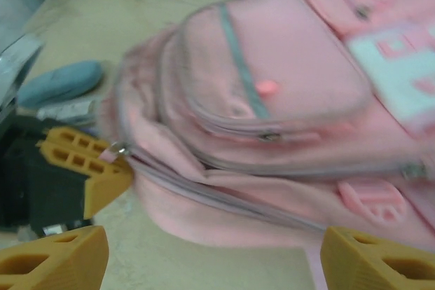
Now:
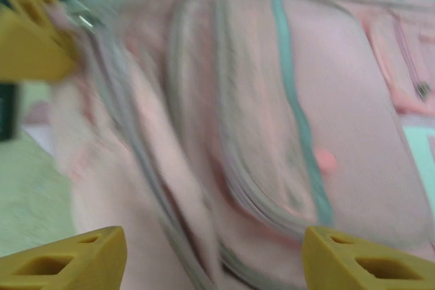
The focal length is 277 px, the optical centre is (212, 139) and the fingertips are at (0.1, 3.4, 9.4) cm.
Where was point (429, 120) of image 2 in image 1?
[375, 31]
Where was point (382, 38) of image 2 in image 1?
out of view
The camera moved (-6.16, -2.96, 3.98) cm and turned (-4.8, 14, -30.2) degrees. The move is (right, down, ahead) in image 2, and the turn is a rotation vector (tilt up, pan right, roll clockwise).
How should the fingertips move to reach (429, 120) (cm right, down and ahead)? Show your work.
Match in image 1: (375, 31)
Lens distortion: small
With the camera's turn undone = (375, 31) rotated by (4.8, -14, 30.2) degrees = (332, 91)
Parallax in x = 332 - 429 = -97 px
Pixels from centre = 332 - 212 = 120 px
Depth = (focal length × move right - pixels from centre × move ahead) / parallax = (277 × (-6.16) - 120 × 3.98) / (-97) = (-1706.32 - 477.6) / (-97) = -2183.92 / (-97) = 22.5 cm
Right of the camera ≈ 17.8 cm
Down from the camera ≈ -1.6 cm
Offset = (right, down, depth) - fingertips = (17.8, -1.6, 22.5) - (0.1, 3.4, 9.4) = (17.7, -5.0, 13.1) cm
Between the fingers? no
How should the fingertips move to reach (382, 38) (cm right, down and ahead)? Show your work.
Match in image 1: out of view, so can't triangulate
Depth ≈ 26.2 cm
Right of the camera ≈ 16.2 cm
Down from the camera ≈ -9.7 cm
Offset = (right, down, depth) - fingertips = (16.2, -9.7, 26.2) - (0.1, 3.4, 9.4) = (16.1, -13.1, 16.8) cm
Between the fingers? no
